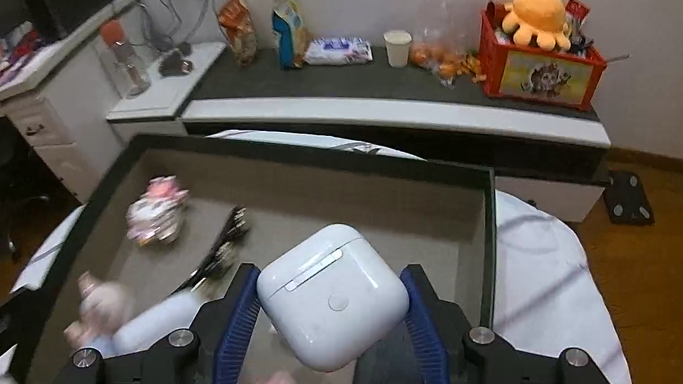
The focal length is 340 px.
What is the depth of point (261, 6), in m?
0.959
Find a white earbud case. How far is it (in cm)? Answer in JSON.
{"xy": [330, 293], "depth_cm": 9.8}
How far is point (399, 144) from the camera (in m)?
0.820
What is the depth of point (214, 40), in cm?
108.1
